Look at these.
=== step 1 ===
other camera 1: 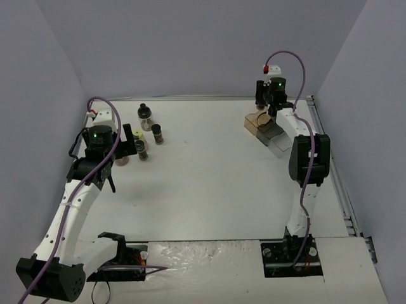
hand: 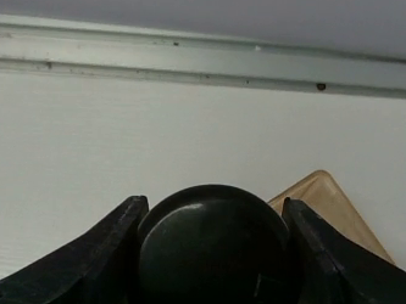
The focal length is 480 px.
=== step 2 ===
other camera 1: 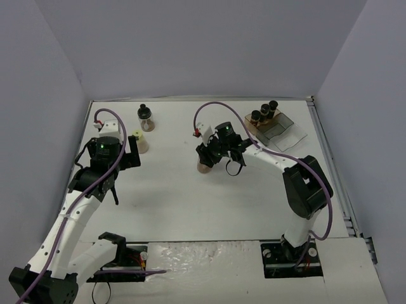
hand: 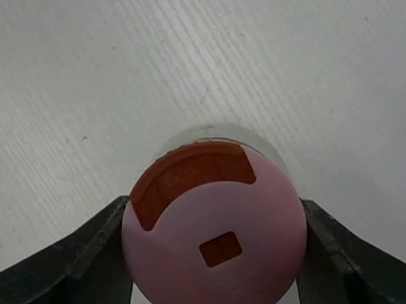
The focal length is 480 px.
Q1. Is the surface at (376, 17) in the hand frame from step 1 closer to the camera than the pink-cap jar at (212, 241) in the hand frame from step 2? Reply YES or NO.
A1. NO

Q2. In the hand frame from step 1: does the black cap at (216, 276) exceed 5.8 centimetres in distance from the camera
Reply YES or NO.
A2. YES

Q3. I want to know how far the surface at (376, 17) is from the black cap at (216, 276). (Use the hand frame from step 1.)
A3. 25.8 centimetres

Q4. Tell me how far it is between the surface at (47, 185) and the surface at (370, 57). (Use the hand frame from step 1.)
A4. 24.6 centimetres

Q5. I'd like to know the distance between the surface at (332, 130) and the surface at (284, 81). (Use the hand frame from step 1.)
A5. 5.2 centimetres

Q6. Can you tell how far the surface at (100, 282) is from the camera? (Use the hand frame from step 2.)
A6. 10.5 centimetres

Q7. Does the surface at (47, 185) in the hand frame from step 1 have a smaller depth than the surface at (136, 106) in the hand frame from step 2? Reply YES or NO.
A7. NO

